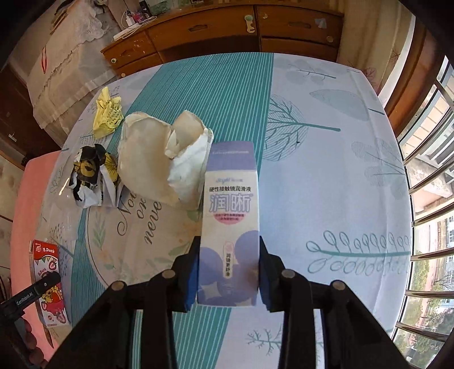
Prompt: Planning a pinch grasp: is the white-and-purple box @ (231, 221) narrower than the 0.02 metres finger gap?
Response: No.

